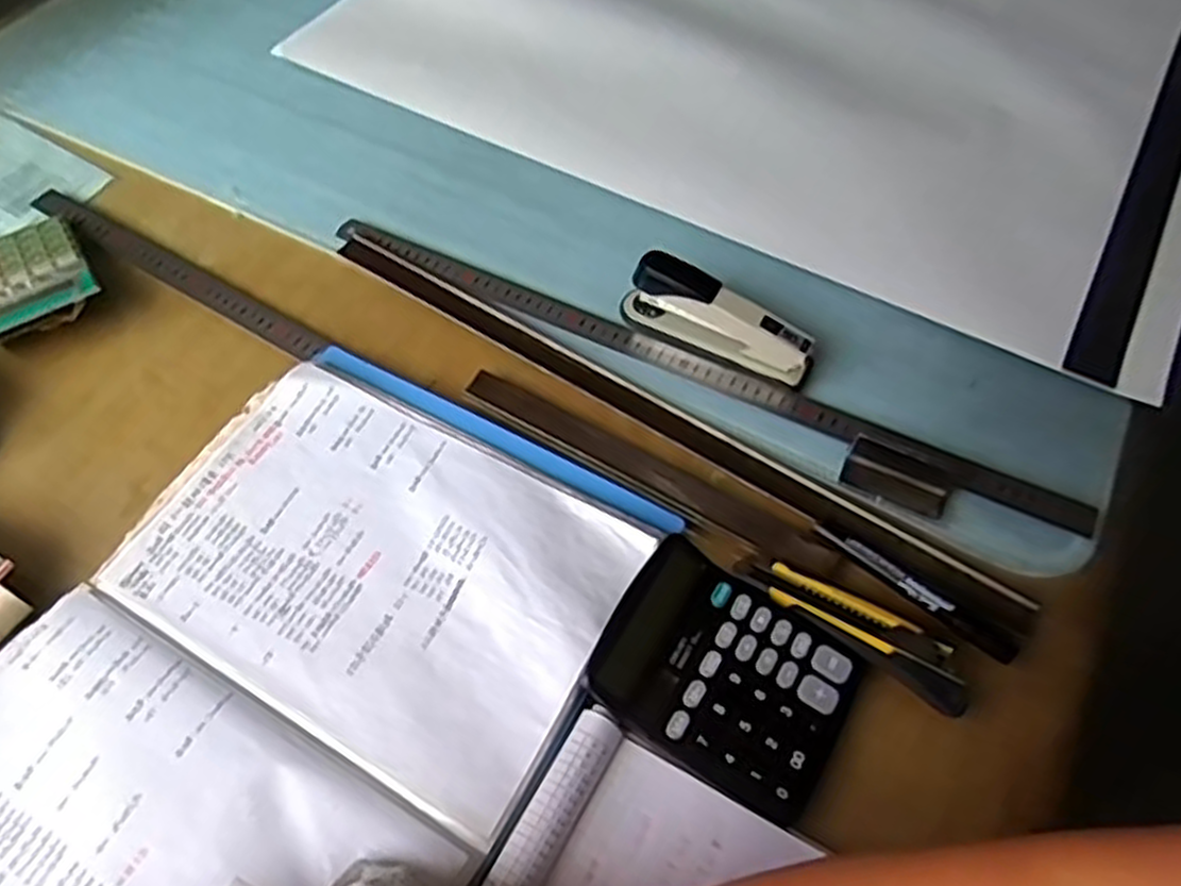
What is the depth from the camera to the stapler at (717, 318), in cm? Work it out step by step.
Edges: (631, 278), (813, 363)
Real size parallel to the image plane ≈ 15.1 cm
Size in pixels = √((813 - 631)² + (363 - 278)²) = 201 px
Focal length ≈ 840 px
Depth = focal length × real size / size in pixels = 840 × 15.1 / 201 = 63.1 cm
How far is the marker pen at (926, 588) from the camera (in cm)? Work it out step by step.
Edges: (817, 524), (1016, 655)
Real size parallel to the image plane ≈ 15.2 cm
Size in pixels = √((1016 - 817)² + (655 - 524)²) = 238 px
Depth = focal length × real size / size in pixels = 840 × 15.2 / 238 = 53.6 cm
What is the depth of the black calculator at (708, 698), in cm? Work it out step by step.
Edges: (612, 612), (832, 754)
Real size parallel to the image plane ≈ 15.5 cm
Size in pixels = √((832 - 612)² + (754 - 612)²) = 262 px
Depth = focal length × real size / size in pixels = 840 × 15.5 / 262 = 49.7 cm
